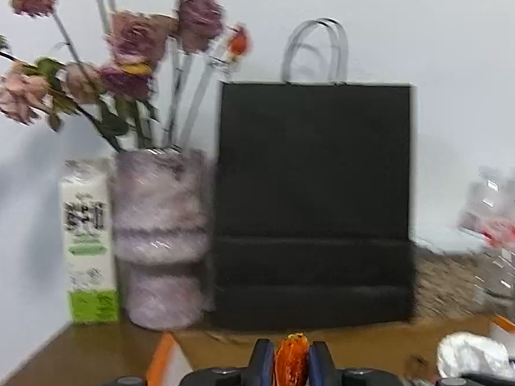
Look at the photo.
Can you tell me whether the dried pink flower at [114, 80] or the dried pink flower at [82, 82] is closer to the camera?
the dried pink flower at [114, 80]

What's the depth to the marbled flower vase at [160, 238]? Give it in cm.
53.6cm

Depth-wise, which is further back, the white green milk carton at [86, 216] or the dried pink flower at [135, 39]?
the white green milk carton

